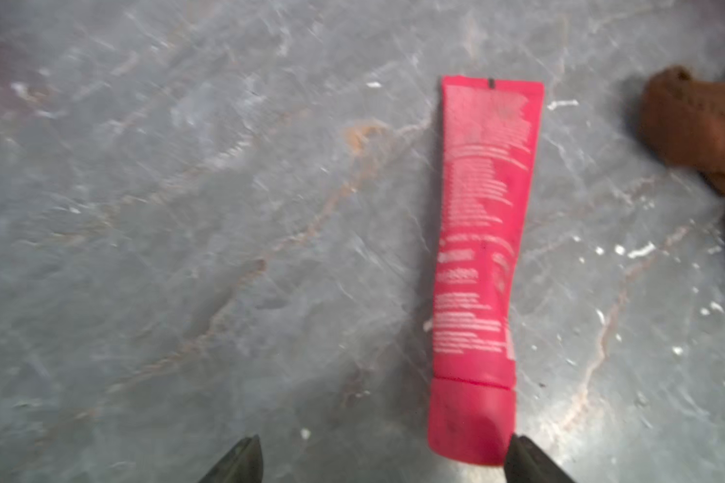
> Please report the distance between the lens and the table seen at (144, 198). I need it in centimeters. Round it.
14 cm, roughly.
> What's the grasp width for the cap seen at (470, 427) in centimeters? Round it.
That'd be about 3 cm.
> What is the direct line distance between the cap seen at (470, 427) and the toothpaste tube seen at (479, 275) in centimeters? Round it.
roughly 5 cm
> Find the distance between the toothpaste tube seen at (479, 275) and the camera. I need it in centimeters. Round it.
Its depth is about 12 cm.
